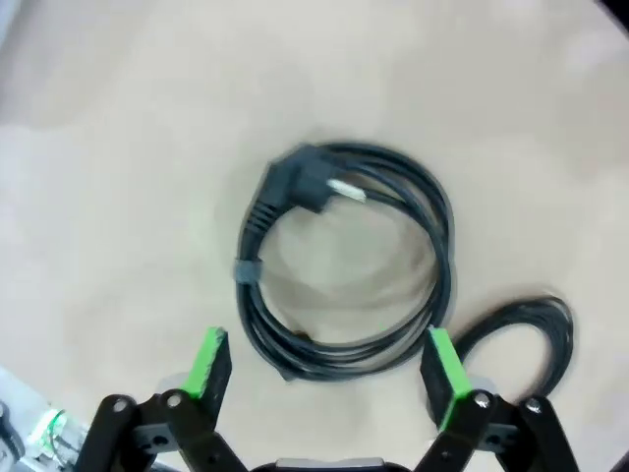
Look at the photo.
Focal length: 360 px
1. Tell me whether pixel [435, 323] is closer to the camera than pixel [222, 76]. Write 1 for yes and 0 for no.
0
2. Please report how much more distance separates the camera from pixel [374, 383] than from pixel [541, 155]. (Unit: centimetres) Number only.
5.8
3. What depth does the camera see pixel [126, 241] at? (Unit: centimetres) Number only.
23.7
